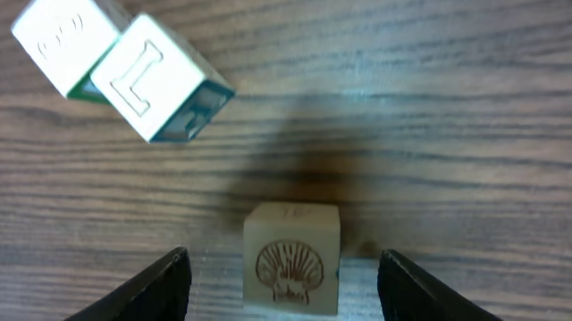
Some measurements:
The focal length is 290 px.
Lining my fingers up with the block at (292, 254) takes a sideways move of 0.3 cm to the right.
The block at (292, 254) has a depth from the camera of 8.6 cm.
